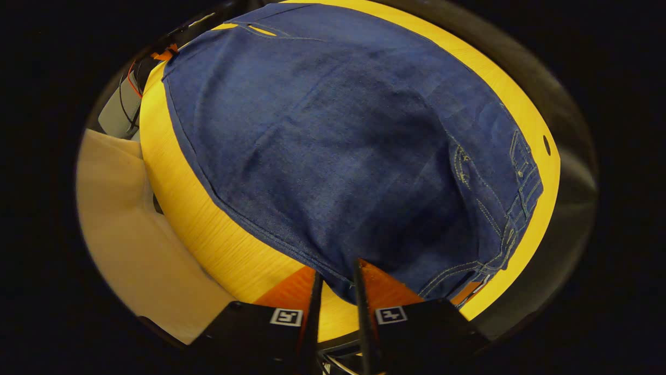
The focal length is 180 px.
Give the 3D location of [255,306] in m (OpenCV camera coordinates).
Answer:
(-0.039, 0.066, 0.060)

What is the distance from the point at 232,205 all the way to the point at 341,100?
0.408ft

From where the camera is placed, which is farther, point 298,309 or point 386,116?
point 386,116

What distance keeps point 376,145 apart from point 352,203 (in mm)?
50

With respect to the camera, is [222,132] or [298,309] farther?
[222,132]

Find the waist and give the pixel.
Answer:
(519, 182)

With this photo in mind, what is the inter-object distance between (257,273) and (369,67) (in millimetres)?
229

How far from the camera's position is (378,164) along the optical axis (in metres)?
0.120

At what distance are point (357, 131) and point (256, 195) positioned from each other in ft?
0.298

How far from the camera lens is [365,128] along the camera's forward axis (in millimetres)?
118

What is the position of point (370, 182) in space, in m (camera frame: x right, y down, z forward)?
(0.026, -0.004, 0.120)

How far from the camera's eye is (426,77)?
117mm

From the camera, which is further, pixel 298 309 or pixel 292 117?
pixel 292 117

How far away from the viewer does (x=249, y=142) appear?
11.8cm

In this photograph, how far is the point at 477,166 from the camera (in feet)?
0.382

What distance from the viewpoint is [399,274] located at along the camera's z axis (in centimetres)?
11.8

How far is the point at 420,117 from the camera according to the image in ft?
0.392

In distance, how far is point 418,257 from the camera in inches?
4.66
